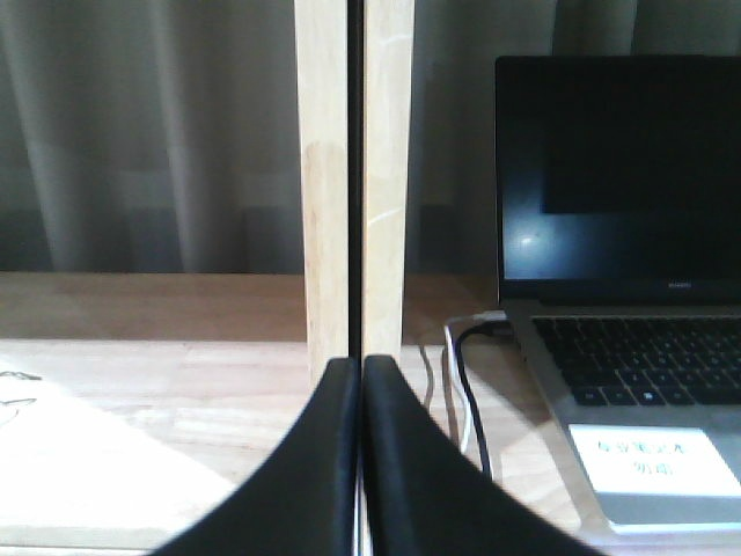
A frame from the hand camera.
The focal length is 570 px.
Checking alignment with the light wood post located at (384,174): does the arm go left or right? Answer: Right
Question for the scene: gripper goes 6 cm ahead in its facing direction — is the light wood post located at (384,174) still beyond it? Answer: Yes
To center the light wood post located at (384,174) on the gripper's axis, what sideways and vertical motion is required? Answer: Right by 1.1 cm / up by 2.8 cm
